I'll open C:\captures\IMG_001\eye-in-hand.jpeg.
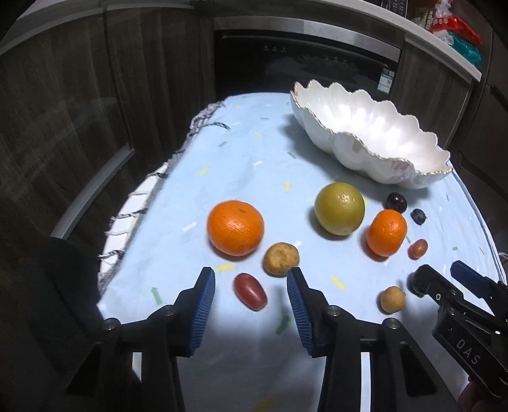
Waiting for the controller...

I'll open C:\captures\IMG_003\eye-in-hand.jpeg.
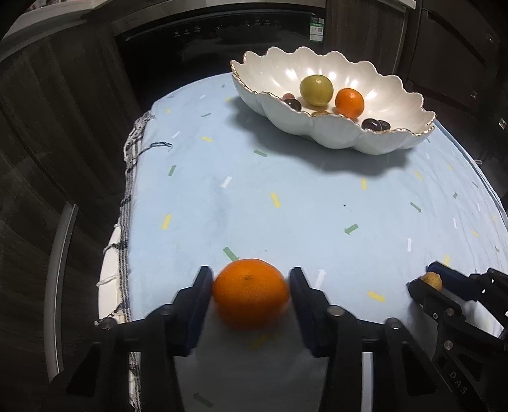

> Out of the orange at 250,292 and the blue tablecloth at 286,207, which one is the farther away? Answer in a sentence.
Given the orange at 250,292 and the blue tablecloth at 286,207, the farther one from the lens is the blue tablecloth.
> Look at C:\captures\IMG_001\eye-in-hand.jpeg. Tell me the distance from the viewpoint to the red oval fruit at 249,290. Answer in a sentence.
From where the picture was taken, the red oval fruit at 249,290 is about 129 millimetres away.
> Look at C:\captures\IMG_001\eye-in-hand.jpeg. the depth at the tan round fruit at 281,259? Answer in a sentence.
The distance from the camera to the tan round fruit at 281,259 is 140 millimetres.
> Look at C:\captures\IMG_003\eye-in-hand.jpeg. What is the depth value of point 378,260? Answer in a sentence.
From the lens, point 378,260 is about 138 millimetres away.
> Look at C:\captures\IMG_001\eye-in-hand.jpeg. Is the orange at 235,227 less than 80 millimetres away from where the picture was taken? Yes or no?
No.
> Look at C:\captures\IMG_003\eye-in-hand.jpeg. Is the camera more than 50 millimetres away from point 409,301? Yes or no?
Yes.
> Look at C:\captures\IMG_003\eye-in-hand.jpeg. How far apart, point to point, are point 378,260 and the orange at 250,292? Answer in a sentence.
The direct distance between point 378,260 and the orange at 250,292 works out to 108 millimetres.
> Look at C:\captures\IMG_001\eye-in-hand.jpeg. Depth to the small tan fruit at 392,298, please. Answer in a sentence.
The picture puts the small tan fruit at 392,298 at a depth of 120 millimetres.
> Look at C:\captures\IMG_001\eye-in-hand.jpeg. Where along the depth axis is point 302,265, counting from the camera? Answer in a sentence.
The depth of point 302,265 is 157 millimetres.
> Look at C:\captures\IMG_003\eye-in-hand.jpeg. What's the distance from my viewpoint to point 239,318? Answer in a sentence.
The picture puts point 239,318 at a depth of 95 millimetres.
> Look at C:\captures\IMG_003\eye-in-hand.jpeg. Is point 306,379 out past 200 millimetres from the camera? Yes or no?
No.
